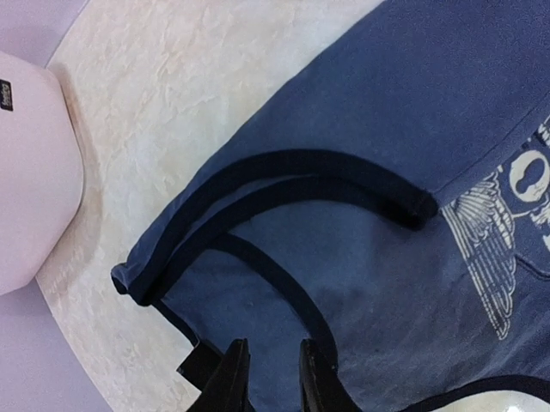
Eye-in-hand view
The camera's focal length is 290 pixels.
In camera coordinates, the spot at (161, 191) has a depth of 24.2 centimeters.
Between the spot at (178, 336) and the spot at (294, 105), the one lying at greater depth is the spot at (178, 336).
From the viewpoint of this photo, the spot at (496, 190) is 15.6 centimeters away.
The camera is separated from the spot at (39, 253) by 26.5 centimeters.
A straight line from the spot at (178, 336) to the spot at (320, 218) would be 17.4 centimeters long.
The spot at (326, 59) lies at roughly 18.9 centimeters from the camera.
